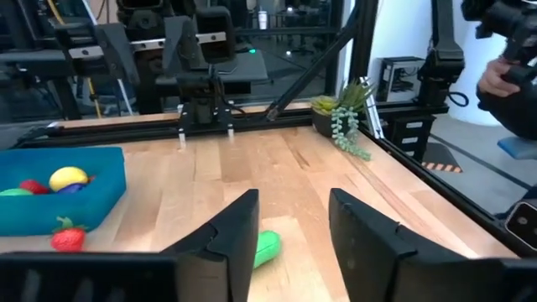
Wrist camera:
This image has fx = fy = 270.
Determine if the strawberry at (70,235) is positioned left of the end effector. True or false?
true

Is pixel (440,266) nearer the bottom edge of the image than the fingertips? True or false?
True.

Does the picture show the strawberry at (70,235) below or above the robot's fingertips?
The strawberry at (70,235) appears below the robot's fingertips in the picture.

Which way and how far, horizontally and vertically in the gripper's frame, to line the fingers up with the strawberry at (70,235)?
To center the strawberry at (70,235) on the tool axis, the gripper moves 23.9 centimetres to the left and 13.6 centimetres down.

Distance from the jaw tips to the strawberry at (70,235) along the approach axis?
Along where the gripper points, the separation between its tips and the strawberry at (70,235) is 15.8 centimetres.

